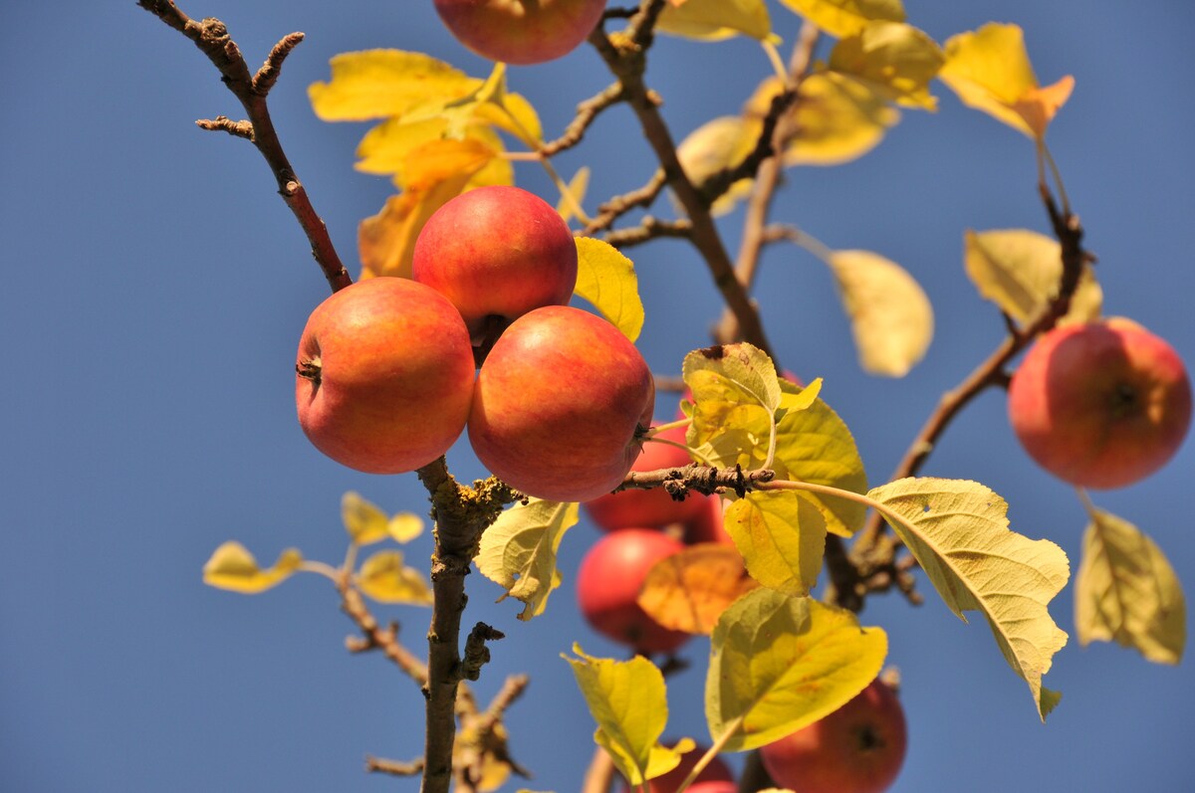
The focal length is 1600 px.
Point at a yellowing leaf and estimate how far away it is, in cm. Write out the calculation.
Pixel: (982, 568)
Opposite edges: (910, 478), (1059, 695)
Apparent span = √((1059 - 910)² + (695 - 478)²) = 263 px
Actual span ≈ 9.4 cm
Distance from the camera = focal length × actual span / apparent span = 1600 × 9.4 / 263 = 57.2 cm
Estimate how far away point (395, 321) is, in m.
0.514
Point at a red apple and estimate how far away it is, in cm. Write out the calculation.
Pixel: (562, 406)
Opposite edges: (540, 496), (581, 310)
Apparent span = √((581 - 540)² + (496 - 310)²) = 190 px
Actual span ≈ 6.3 cm
Distance from the camera = focal length × actual span / apparent span = 1600 × 6.3 / 190 = 53.1 cm
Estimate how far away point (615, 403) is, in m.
0.533
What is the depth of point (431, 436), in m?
0.522
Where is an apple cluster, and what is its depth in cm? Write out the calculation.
Pixel: (460, 326)
Opposite edges: (303, 333), (653, 387)
Apparent span = √((653 - 303)² + (387 - 333)²) = 354 px
Actual span ≈ 11.7 cm
Distance from the camera = focal length × actual span / apparent span = 1600 × 11.7 / 354 = 52.9 cm
